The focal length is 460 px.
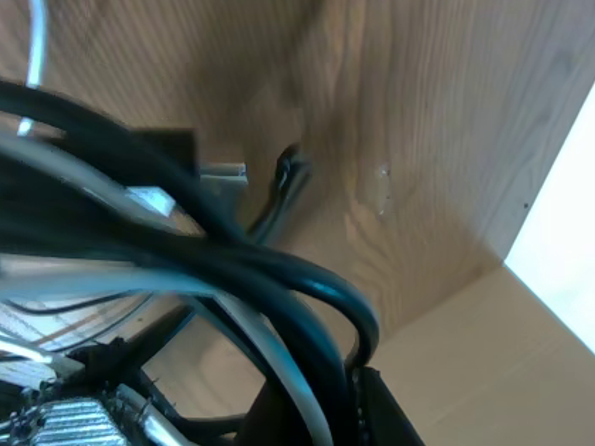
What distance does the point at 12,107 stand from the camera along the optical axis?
0.082m

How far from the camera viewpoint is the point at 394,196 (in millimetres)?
477

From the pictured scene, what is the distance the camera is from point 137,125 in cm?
26.4

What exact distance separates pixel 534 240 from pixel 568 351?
0.213 metres

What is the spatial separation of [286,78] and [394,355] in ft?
2.245

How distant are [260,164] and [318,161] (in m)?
0.056

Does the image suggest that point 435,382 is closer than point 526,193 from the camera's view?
No

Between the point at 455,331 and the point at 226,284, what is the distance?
86.5cm

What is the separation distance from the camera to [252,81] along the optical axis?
28.1cm

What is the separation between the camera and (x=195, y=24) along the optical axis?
23.7 cm

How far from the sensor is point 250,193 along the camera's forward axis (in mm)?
358

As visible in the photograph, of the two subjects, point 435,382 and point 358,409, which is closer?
point 358,409

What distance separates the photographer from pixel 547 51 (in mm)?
425

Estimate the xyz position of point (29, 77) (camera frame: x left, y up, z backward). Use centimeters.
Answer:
(12.3, 6.7, -21.6)

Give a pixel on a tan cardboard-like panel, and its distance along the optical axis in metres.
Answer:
[526, 355], 0.813 metres

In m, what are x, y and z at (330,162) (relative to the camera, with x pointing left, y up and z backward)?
(-0.027, 0.050, -0.381)

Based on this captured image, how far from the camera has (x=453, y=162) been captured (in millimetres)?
490

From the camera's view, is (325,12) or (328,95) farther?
(328,95)
